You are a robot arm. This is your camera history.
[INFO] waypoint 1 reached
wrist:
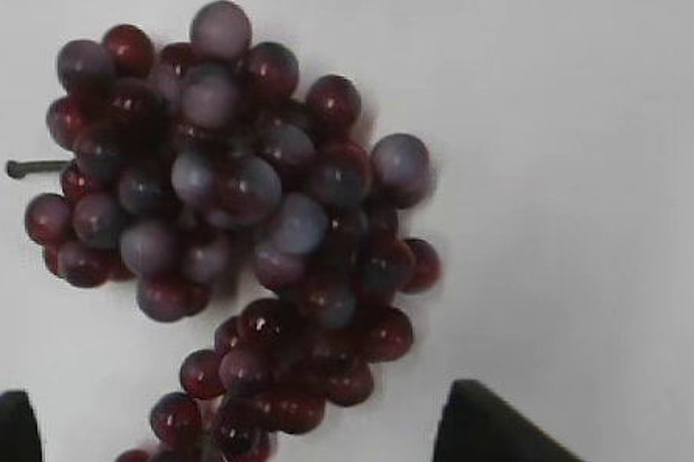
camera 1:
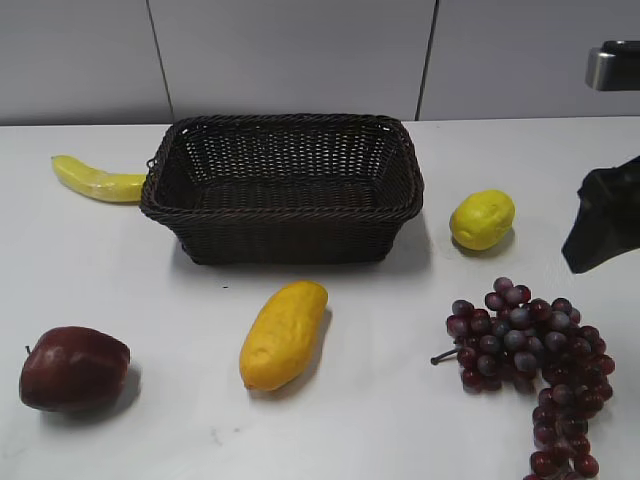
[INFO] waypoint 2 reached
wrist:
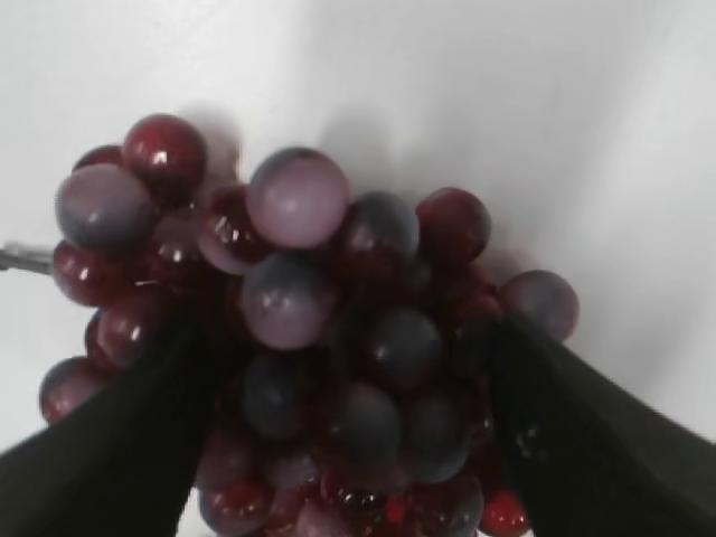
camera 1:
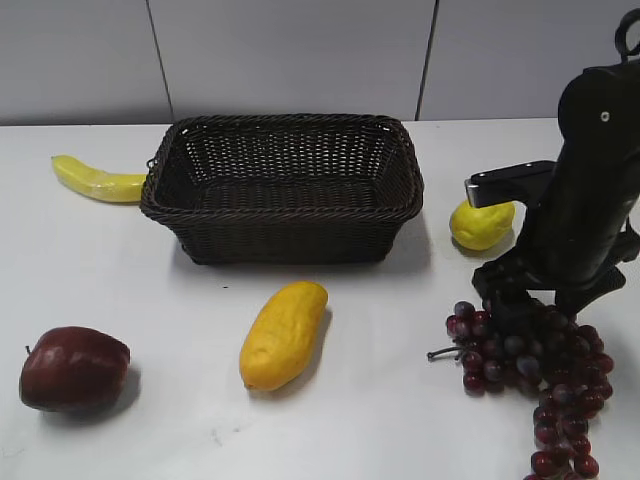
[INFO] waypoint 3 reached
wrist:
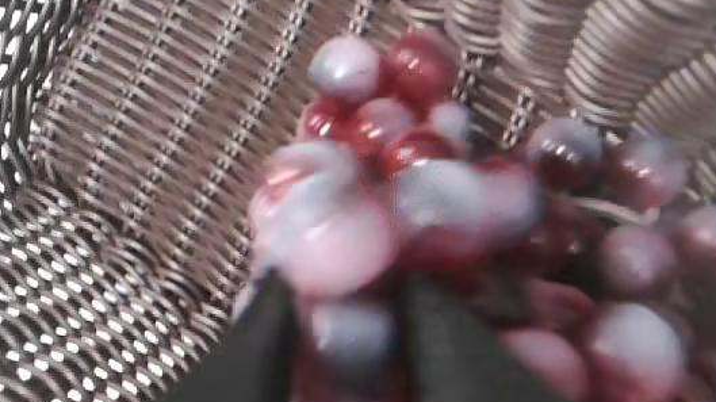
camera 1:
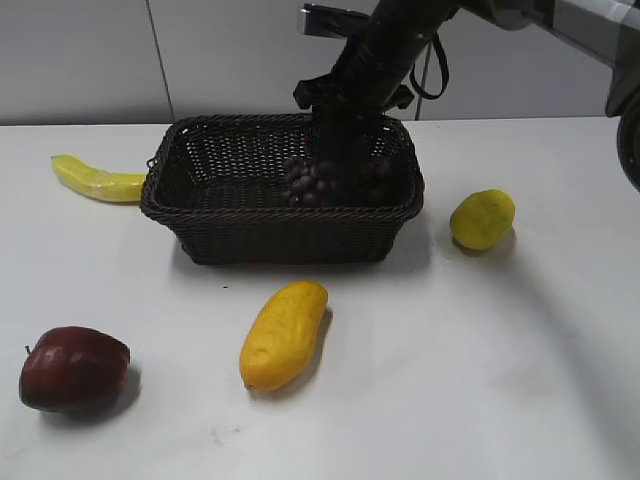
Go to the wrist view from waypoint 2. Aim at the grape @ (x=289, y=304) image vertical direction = up
